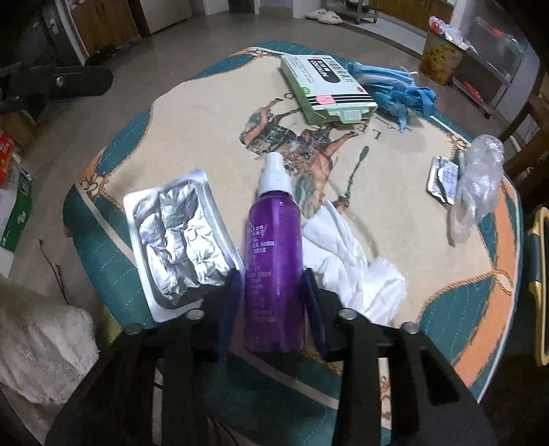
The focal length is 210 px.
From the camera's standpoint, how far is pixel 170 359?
51 mm

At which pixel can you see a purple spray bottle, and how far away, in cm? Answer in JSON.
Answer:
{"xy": [275, 247], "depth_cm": 10.9}

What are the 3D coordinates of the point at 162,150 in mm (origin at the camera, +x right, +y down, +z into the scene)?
(-105, -71, 172)

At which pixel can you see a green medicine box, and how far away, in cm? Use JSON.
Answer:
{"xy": [326, 89], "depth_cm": 17.5}

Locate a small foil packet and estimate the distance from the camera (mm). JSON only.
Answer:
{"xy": [442, 179], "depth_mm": 148}

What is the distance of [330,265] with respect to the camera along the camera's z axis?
12.5 centimetres

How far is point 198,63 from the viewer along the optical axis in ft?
2.267

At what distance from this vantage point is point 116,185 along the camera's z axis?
159 millimetres

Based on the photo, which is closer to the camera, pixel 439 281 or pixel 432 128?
pixel 439 281

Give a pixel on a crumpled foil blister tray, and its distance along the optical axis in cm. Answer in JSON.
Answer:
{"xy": [178, 233], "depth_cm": 13.0}

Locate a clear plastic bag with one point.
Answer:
(480, 179)

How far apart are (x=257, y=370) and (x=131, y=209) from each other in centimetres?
14.5

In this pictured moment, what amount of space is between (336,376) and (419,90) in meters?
0.265

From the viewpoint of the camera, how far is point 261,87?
205 mm

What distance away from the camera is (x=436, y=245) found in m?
0.132

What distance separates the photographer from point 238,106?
192 mm

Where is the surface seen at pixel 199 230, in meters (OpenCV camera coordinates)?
(-0.048, 0.004, 0.132)

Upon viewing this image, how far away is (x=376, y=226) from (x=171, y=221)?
14.6 cm

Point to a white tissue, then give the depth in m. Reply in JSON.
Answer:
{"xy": [350, 260], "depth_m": 0.125}

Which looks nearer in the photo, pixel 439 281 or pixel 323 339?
pixel 323 339

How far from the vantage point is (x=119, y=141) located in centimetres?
18.3

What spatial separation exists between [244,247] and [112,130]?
2.591ft

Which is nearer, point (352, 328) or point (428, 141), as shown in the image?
point (352, 328)
